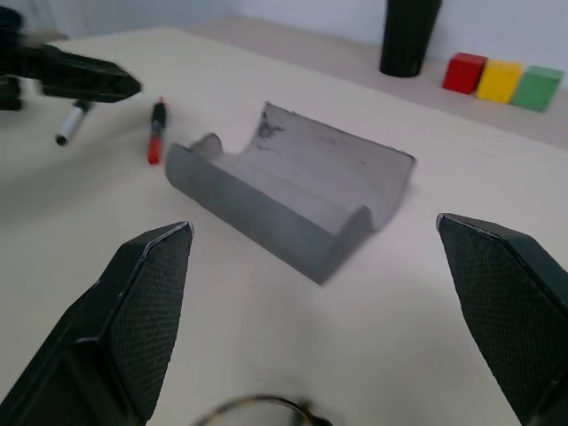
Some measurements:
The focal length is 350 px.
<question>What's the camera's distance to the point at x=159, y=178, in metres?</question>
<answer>0.28</answer>
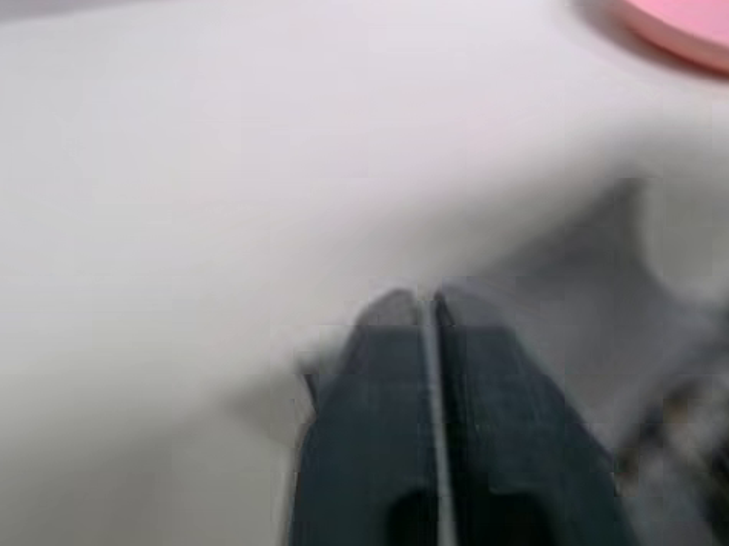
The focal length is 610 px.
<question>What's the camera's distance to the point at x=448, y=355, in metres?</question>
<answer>0.08</answer>
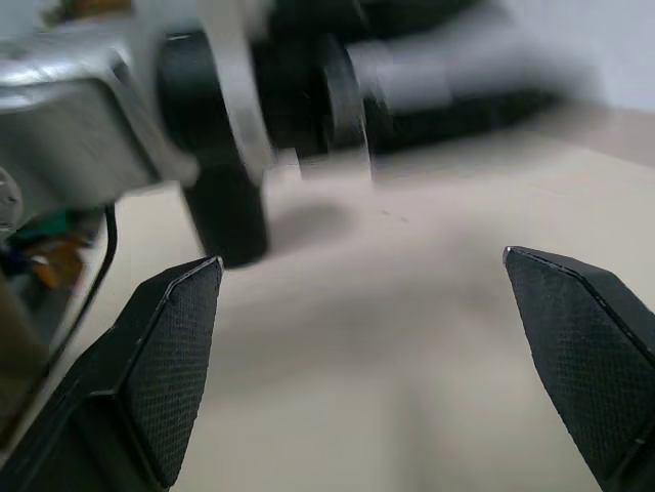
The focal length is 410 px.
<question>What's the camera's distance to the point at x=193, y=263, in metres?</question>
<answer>0.09</answer>
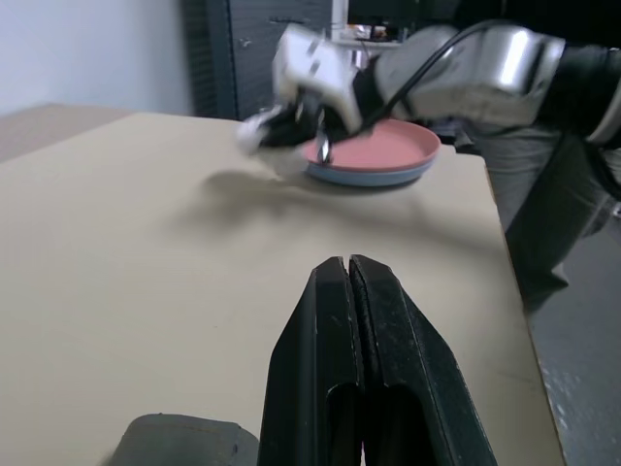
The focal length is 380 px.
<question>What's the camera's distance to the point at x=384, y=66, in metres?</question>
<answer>0.31</answer>
